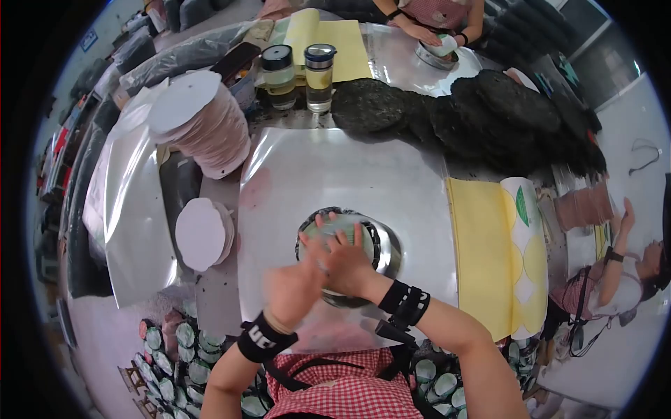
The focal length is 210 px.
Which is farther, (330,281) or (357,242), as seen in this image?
(357,242)

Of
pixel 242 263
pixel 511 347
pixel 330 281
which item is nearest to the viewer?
pixel 330 281

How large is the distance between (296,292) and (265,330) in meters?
0.090

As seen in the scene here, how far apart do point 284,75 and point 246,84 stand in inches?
4.72

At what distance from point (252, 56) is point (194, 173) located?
358 millimetres

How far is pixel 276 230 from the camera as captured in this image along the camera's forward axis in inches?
17.99

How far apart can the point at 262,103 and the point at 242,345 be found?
1.978ft

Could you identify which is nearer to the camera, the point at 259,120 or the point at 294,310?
the point at 294,310

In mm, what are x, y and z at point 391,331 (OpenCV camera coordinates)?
(65, 191, 338)

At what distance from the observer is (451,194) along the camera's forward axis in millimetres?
507

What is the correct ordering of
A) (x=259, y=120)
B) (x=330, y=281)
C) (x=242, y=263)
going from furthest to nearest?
(x=259, y=120), (x=242, y=263), (x=330, y=281)

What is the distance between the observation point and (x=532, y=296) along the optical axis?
41.9 centimetres

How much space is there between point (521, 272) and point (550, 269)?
0.885ft

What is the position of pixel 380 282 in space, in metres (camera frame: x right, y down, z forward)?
(0.045, 0.104, 0.355)

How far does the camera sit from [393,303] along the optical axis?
1.093 ft

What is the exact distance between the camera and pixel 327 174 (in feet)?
1.598

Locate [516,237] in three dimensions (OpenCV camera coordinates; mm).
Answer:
(464, 45, 484)

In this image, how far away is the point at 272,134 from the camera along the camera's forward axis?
48.4 cm

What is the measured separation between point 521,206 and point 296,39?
0.893 metres

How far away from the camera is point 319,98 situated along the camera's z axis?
19.33 inches

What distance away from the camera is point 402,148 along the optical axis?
0.533 meters

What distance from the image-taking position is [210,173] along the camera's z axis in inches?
17.03
